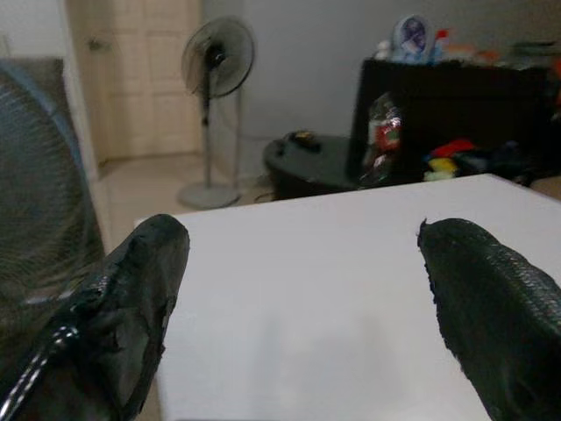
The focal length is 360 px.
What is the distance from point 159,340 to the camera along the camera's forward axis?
0.079 m

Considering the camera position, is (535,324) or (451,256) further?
(451,256)

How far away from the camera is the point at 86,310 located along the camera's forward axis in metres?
0.060

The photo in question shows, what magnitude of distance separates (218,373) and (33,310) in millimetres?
506

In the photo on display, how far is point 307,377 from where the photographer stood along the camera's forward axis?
27.3cm

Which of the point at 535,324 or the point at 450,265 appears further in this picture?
the point at 450,265

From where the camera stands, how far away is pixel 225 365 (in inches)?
11.06

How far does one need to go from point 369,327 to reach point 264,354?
0.097m

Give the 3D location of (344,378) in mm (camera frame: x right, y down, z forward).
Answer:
(49, 132, 272)

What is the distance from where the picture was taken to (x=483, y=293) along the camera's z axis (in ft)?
0.233

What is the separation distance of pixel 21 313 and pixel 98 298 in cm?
69.3

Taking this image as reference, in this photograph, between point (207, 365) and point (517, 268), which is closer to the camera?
point (517, 268)

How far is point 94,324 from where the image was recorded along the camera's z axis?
59 mm

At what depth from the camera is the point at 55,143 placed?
0.525m

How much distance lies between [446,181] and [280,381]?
530mm

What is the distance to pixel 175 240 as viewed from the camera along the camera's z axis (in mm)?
89

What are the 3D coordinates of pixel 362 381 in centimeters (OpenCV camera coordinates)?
(6.2, 13.3, 26.9)

